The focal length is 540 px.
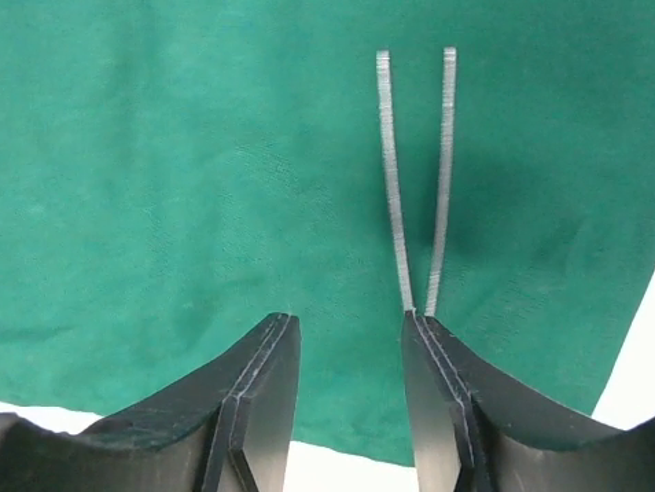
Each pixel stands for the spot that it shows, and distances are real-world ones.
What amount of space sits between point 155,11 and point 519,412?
15.4 cm

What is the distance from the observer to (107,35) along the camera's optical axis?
6.77 inches

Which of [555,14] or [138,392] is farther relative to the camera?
[138,392]

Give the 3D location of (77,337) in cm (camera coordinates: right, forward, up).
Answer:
(-10.4, 22.9, -3.8)

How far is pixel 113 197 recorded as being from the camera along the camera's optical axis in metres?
0.20

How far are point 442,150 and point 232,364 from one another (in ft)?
0.34

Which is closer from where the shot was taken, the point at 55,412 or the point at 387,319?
the point at 387,319

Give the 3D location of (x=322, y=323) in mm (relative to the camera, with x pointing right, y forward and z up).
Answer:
(-2, 211, -30)

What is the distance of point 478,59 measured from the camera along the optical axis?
0.16 meters

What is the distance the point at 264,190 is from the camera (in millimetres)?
189

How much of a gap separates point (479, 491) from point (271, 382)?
0.06 m

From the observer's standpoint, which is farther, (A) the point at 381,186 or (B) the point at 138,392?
(B) the point at 138,392

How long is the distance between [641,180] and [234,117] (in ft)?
0.44

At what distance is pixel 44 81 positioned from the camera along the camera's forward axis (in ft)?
0.60

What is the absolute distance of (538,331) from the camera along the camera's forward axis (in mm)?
200

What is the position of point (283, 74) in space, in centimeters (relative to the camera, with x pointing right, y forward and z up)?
(-1.4, 17.0, 5.4)

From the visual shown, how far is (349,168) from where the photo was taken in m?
0.18

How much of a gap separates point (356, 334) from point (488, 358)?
0.171ft

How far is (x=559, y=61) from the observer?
15.8 cm

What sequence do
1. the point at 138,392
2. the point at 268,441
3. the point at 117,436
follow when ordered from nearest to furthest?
the point at 117,436
the point at 268,441
the point at 138,392

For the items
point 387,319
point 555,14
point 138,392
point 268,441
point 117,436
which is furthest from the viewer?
point 138,392

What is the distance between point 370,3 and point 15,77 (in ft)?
0.39

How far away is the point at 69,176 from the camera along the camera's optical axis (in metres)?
0.20
